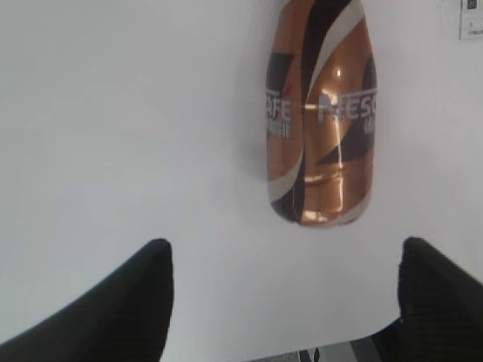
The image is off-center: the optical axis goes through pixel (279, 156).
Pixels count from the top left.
Operator: Relative to the gripper's fingertips, what are the x, y and z of the bottle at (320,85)? Camera axes x right, y down, z forward; units metres.
Robot: [0.017, -0.064, 0.077]
